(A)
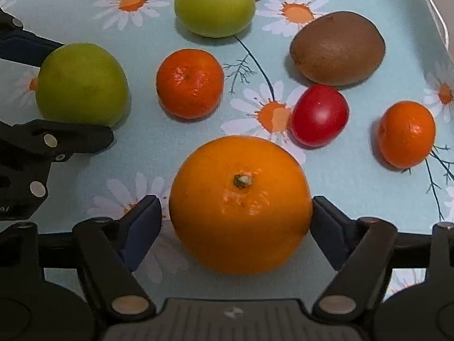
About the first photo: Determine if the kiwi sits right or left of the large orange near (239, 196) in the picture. right
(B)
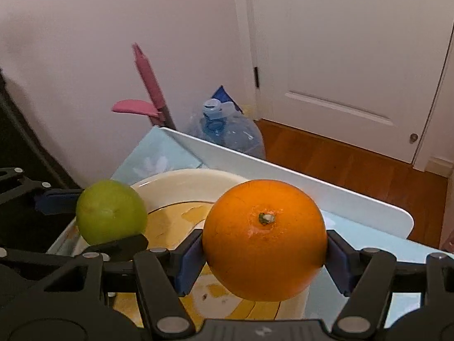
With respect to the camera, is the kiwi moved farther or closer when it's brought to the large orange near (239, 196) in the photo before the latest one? closer
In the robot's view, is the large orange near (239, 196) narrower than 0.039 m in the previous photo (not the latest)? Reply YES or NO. NO
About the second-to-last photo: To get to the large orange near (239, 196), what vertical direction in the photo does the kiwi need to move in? down
